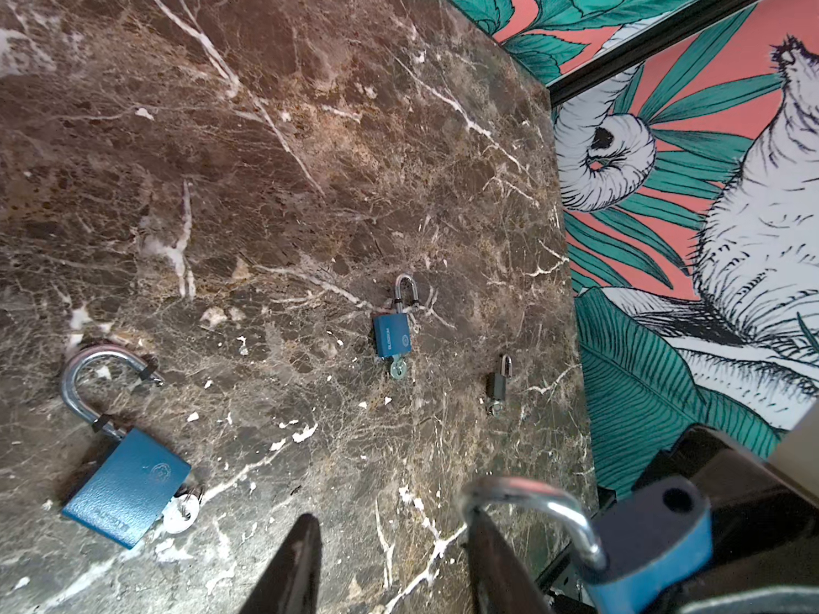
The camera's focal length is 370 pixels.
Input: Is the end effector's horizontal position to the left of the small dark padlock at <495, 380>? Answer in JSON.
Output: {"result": true}
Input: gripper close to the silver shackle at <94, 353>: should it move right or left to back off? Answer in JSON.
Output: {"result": "right"}
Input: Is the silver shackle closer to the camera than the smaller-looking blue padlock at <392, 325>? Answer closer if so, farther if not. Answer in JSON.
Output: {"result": "closer"}
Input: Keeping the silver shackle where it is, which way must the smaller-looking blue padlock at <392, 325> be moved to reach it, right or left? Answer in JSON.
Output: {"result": "left"}
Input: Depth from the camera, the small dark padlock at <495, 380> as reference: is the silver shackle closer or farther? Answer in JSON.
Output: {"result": "closer"}
